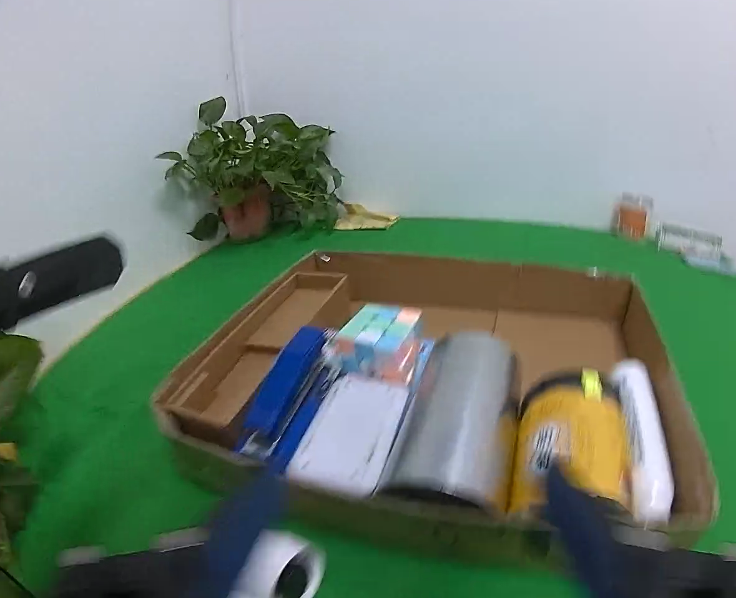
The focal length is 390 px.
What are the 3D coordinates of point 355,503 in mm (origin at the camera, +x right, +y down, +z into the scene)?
(-10, 131, 226)

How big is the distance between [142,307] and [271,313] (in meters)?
0.494

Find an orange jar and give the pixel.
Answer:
(633, 218)

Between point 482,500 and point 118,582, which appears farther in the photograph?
point 482,500

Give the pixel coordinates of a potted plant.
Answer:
[260, 177]

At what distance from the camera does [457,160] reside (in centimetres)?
95.3

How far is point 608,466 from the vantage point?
7.88 inches

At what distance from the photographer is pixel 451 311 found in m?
0.543

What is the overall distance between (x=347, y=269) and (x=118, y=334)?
50.9 centimetres

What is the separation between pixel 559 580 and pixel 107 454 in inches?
19.98

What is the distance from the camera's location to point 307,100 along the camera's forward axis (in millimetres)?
999

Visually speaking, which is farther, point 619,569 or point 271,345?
point 271,345

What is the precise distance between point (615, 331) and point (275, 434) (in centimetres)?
44.3

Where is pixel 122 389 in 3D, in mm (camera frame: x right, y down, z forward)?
(-388, 126, 506)

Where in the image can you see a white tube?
[648,432]

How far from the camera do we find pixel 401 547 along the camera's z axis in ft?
0.787

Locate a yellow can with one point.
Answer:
(570, 439)

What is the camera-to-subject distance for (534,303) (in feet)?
1.627

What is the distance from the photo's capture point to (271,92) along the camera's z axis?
101.3 centimetres

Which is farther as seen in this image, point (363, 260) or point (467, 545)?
point (363, 260)

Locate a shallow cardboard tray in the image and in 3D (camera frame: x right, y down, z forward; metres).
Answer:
[471,270], at (0.138, -0.040, 0.507)

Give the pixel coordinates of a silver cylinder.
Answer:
(459, 421)

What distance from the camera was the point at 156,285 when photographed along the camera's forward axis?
0.907 meters
